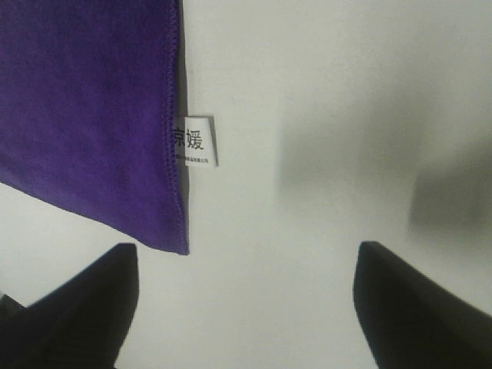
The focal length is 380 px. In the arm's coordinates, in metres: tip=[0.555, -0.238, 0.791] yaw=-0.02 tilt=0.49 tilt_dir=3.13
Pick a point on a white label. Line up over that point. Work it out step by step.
White label: at (194, 142)
Spot straight below the gripper: (304, 202)
Error right in the picture: about -0.058 m
Error up in the picture: about 0.018 m
Picture right, in the arm's axes = (cos(yaw), sin(yaw)) = (cos(-0.02), sin(-0.02)) = (1.000, -0.020)
Picture up, in the arm's axes = (-sin(yaw), cos(yaw)) = (0.020, 1.000)
Move = error right * picture right + error up * picture up = -0.058 * (1.000, -0.020) + 0.018 * (0.020, 1.000) = (-0.058, 0.019) m
Goal = tip + move = (0.555, -0.238) + (-0.058, 0.019) = (0.497, -0.219) m
Distance to move = sqrt((-0.058)^2 + 0.019^2) = 0.061 m
Lined up to begin with (within 0.02 m)? 0.061 >= 0.02, so no
